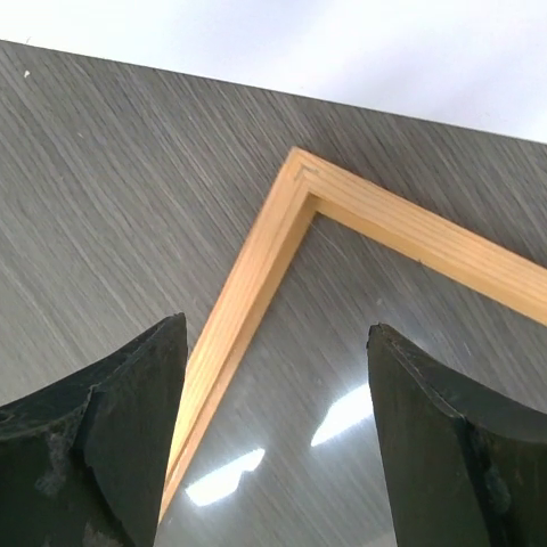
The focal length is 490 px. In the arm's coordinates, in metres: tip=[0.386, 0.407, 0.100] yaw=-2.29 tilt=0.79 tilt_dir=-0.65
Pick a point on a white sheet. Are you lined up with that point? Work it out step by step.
White sheet: at (533, 68)
Where the gripper would land if lowered vertically: (288, 296)
Error right in the picture ≈ 0.104 m
Error up in the picture ≈ 0.099 m
Picture right, in the arm's axes = (cos(yaw), sin(yaw)) = (cos(-2.29), sin(-2.29)) = (-0.659, -0.752)
Picture up, in the arm's axes = (-sin(yaw), cos(yaw)) = (0.752, -0.659)
Move = error right × picture right + error up × picture up = 0.104 × (-0.659, -0.752) + 0.099 × (0.752, -0.659) = (0.006, -0.143) m
Target = tip + move = (0.386, 0.407) + (0.006, -0.143) = (0.392, 0.264) m
Length of the move = √(0.006² + (-0.143)²) = 0.143 m
Lined up (within 0.02 m)? 0.143 ≥ 0.02, so no
